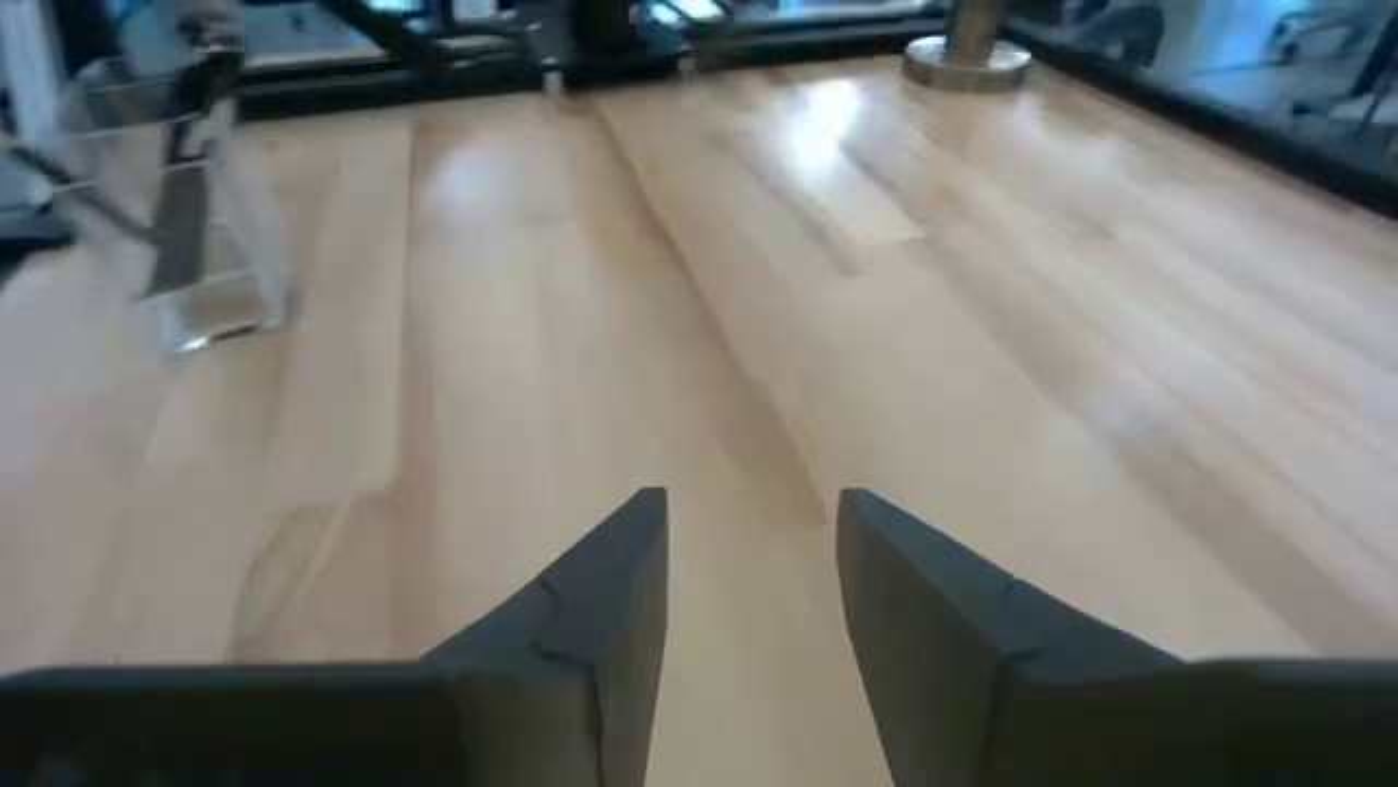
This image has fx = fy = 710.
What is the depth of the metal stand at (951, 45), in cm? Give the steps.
Real size ≈ 8.6 cm
Opposite edges: (909, 45), (1014, 45)
Size in the image = 1014 - 909 = 105 px
Distance = focal length · real size / size in the image = 710 · 8.6 / 105 = 58.2 cm
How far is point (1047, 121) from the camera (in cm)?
50.5
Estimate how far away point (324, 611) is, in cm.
21.4
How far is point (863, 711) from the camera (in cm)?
19.0
